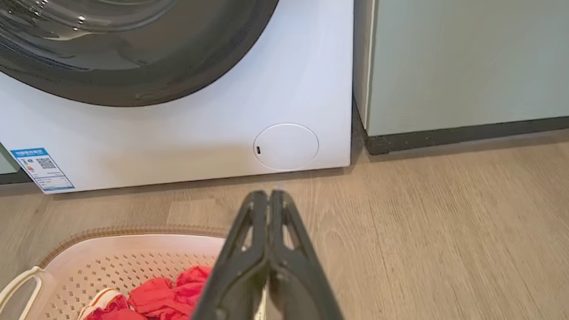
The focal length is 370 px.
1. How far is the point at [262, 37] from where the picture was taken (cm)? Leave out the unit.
50
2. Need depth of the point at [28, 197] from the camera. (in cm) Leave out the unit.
76
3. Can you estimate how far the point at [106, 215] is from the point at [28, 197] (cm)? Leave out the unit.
22
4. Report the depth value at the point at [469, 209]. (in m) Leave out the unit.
0.64
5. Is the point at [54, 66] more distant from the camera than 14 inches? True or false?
true
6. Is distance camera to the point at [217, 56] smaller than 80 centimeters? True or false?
true
